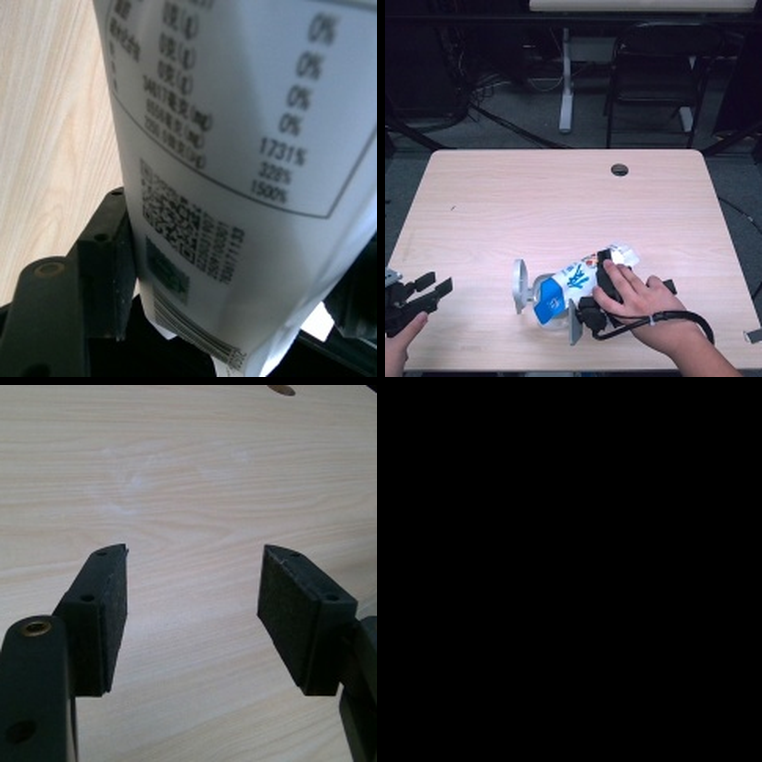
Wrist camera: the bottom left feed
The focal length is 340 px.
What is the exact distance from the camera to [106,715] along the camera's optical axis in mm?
174

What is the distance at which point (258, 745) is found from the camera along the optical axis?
18.8 centimetres

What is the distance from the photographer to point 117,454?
0.313 metres

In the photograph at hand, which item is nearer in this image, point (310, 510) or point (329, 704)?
point (329, 704)

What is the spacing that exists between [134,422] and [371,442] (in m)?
0.349

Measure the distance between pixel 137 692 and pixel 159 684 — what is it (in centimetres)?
1.3

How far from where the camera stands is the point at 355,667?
0.076 m

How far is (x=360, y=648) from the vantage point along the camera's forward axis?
0.075m

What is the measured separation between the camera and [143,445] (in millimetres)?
335

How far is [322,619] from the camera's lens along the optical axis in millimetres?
81

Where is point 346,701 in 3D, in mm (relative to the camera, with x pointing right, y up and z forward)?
(35, -29, 77)

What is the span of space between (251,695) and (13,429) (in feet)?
0.962

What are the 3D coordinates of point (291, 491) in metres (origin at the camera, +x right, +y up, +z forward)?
(0.106, 0.085, 0.357)

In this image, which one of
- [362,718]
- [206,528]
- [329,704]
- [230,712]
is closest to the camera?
[362,718]

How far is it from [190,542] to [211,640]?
8.4cm

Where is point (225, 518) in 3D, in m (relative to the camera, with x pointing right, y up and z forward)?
(0.032, 0.049, 0.300)

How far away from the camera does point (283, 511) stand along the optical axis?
1.086ft

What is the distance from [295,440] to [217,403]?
111 millimetres

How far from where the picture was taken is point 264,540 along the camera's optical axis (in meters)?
0.295

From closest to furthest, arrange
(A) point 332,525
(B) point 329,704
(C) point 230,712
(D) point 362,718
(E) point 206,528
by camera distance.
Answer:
(D) point 362,718 < (C) point 230,712 < (B) point 329,704 < (E) point 206,528 < (A) point 332,525

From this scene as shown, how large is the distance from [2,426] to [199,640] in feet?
0.841

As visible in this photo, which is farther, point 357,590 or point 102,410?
point 102,410
